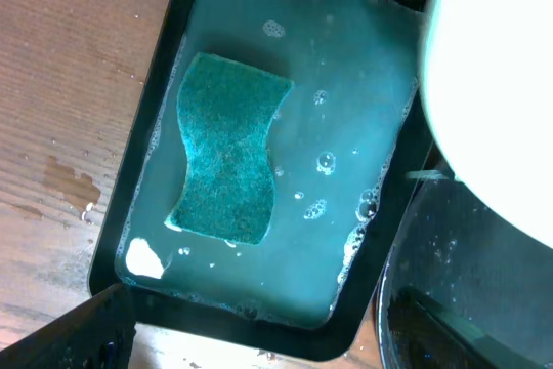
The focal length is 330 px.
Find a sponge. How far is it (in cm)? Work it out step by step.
Location: (228, 149)
Endpoints: (212, 236), (239, 62)
Span in the image = sqrt((239 - 212)^2 + (236 - 62)^2) = 176 px
Physical span ≈ 11.3 cm
Depth = focal length * physical span / span in the image = 330 * 11.3 / 176 = 21.2 cm
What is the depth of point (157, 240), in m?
0.240
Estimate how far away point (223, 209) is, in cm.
22.2
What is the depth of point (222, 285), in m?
0.254
